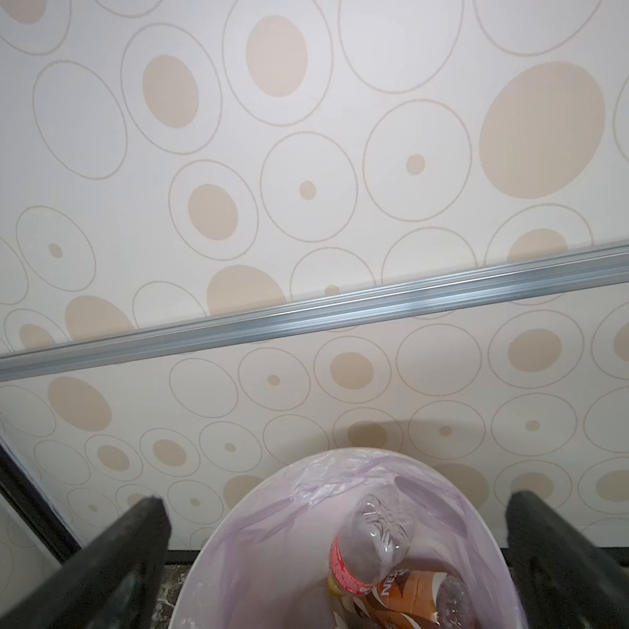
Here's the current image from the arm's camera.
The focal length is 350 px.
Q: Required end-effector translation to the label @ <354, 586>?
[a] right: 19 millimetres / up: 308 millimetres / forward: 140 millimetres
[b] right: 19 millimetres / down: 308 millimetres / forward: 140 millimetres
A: [b] right: 19 millimetres / down: 308 millimetres / forward: 140 millimetres
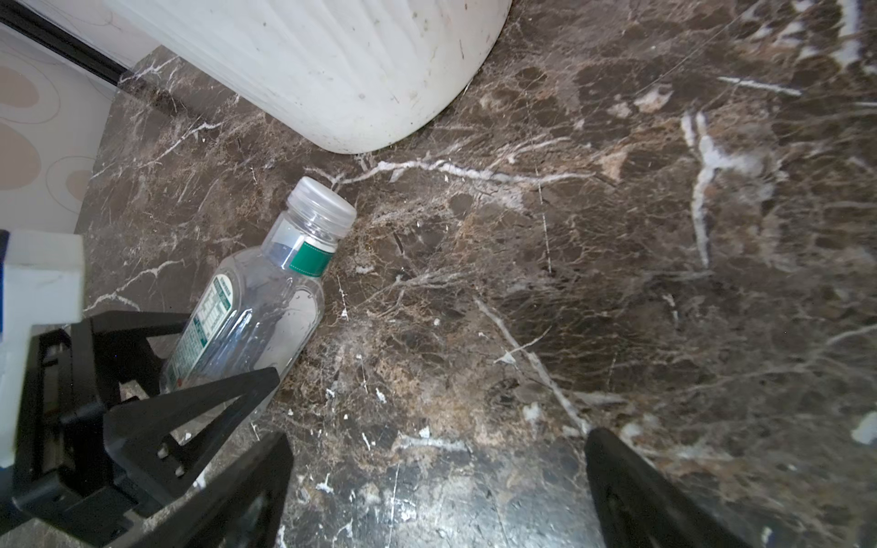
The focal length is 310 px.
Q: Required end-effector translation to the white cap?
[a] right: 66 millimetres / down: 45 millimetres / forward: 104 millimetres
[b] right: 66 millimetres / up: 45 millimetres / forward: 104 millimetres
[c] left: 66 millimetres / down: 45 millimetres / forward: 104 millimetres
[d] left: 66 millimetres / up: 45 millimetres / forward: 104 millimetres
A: [d] left: 66 millimetres / up: 45 millimetres / forward: 104 millimetres
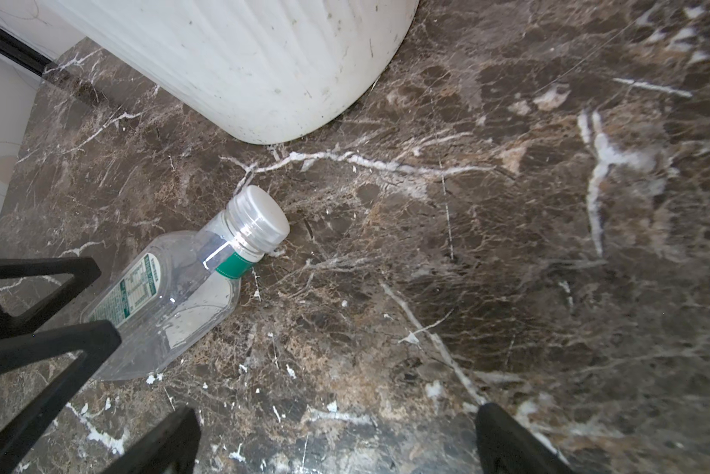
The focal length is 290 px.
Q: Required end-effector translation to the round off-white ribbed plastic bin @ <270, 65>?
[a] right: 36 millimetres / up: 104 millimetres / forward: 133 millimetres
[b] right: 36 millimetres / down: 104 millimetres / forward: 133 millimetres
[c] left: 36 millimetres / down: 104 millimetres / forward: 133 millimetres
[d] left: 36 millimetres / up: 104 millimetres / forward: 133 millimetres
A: [d] left: 36 millimetres / up: 104 millimetres / forward: 133 millimetres
